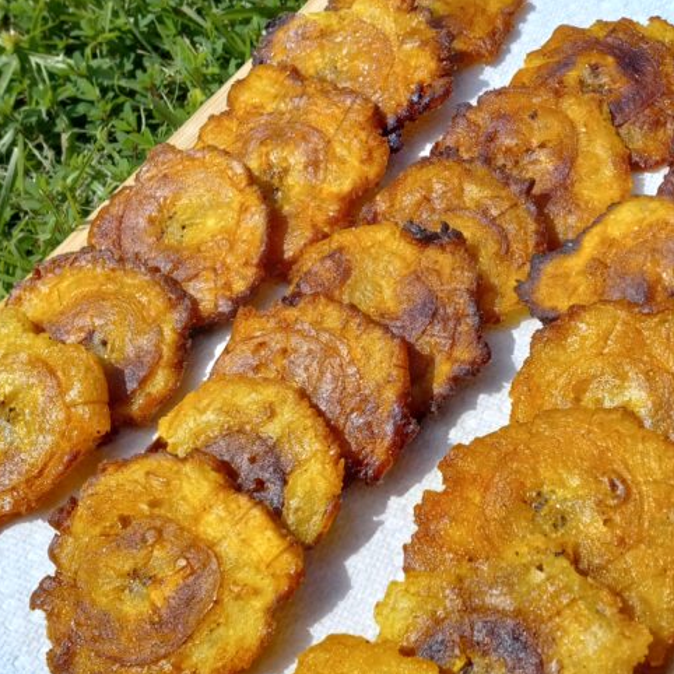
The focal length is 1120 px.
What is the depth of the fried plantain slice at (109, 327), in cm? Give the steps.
Endpoints: (43, 264), (166, 405)
Physical size ≈ 5.1 cm
Size in pixels = √((166 - 43)² + (405 - 264)²) = 187 px
Depth = focal length × physical size / size in pixels = 1120 × 5.1 / 187 = 30.5 cm
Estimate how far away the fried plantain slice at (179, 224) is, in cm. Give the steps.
Endpoints: (129, 179), (262, 279)
Physical size ≈ 4.7 cm
Size in pixels = √((262 - 129)² + (279 - 179)²) = 166 px
Depth = focal length × physical size / size in pixels = 1120 × 4.7 / 166 = 31.7 cm
